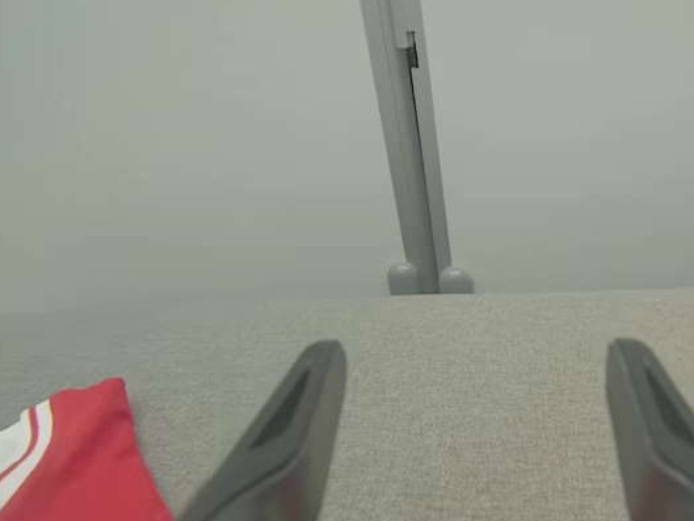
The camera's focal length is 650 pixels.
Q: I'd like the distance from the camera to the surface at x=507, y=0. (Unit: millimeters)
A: 617
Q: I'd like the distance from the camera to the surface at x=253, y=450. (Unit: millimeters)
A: 86
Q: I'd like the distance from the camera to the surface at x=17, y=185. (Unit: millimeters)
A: 913
